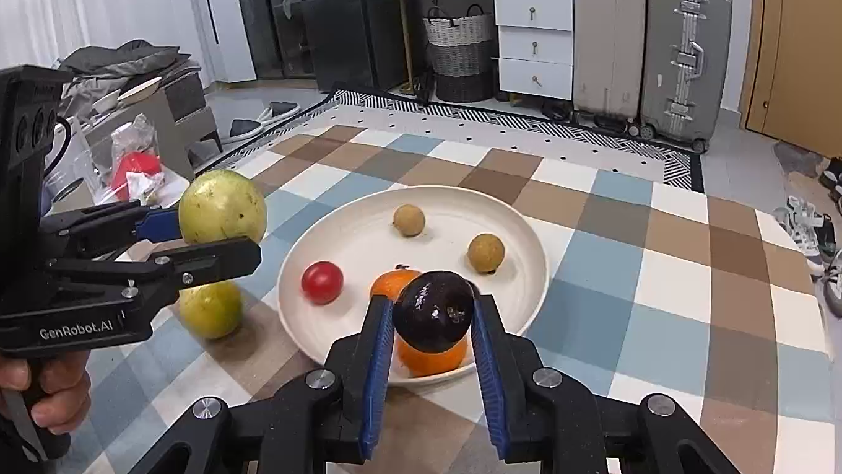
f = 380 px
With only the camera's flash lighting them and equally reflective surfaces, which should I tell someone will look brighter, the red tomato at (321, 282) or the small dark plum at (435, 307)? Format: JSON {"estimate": "the small dark plum"}
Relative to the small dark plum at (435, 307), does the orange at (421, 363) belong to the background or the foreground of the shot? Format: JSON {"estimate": "the background"}
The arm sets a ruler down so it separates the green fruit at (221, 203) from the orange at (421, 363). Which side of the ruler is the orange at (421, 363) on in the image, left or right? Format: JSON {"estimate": "right"}
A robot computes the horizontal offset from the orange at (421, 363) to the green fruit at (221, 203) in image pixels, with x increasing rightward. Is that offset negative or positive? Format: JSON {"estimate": "negative"}
